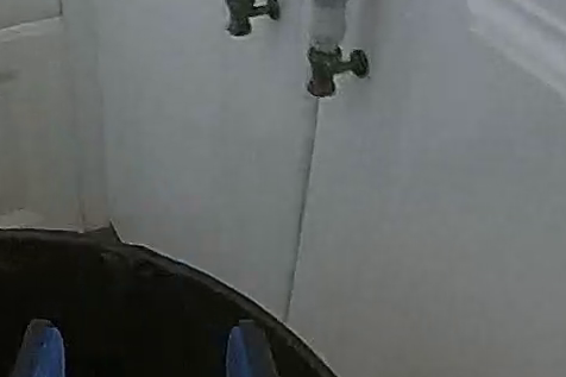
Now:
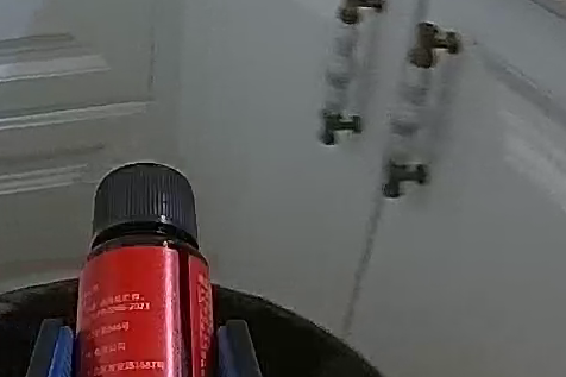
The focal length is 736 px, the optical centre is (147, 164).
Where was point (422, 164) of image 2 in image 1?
[360, 49]
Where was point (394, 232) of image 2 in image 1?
[333, 146]
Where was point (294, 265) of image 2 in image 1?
[228, 193]
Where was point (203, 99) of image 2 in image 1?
[116, 7]
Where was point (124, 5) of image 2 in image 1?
out of view
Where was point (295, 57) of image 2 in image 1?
out of view
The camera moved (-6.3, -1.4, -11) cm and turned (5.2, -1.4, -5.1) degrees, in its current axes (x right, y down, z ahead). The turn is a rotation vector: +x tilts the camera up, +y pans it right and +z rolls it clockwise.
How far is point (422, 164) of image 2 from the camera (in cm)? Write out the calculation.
Match in image 1: (360, 49)
Lens distortion: too large to triangulate
Estimated depth ≈ 44.7 cm
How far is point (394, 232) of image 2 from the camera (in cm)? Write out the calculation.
Match in image 1: (333, 146)
Lens distortion: too large to triangulate
Estimated depth ≈ 49.1 cm
